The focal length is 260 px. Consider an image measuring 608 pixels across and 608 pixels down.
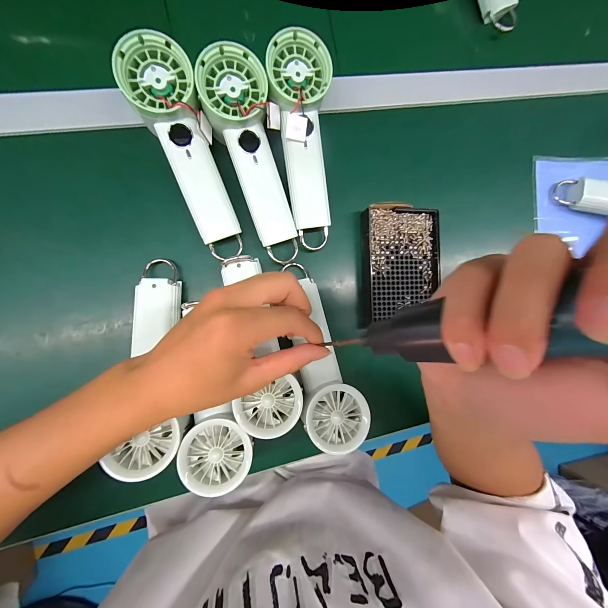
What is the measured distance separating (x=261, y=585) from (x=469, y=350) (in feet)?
0.837

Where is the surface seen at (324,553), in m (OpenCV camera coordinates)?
(0.019, 0.225, 0.236)

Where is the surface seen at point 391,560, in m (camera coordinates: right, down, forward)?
(0.078, 0.229, 0.234)

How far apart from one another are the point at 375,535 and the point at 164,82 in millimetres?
470

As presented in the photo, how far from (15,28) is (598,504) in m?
2.262

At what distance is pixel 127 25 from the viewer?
0.849 metres

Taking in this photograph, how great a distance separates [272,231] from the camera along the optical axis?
280 mm

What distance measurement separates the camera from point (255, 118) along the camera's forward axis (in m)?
0.257

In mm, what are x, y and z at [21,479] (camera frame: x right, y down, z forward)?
(-166, 103, 154)

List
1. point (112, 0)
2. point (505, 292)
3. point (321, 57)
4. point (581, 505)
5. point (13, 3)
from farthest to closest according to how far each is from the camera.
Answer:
1. point (581, 505)
2. point (112, 0)
3. point (13, 3)
4. point (321, 57)
5. point (505, 292)

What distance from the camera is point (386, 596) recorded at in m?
0.210

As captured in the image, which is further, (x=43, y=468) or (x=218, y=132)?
(x=218, y=132)

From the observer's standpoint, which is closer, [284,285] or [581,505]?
[284,285]

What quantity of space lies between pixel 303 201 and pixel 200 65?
145mm

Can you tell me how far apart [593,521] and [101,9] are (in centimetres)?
227.0

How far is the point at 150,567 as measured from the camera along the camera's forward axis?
23.0cm

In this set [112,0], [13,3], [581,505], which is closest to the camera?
[13,3]

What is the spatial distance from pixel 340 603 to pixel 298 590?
0.035 m

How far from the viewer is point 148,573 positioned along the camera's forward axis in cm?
22.6

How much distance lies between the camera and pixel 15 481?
153 millimetres

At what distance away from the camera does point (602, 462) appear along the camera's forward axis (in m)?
1.072

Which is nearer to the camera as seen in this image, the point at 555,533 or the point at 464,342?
the point at 464,342

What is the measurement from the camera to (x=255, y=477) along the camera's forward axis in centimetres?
36.3
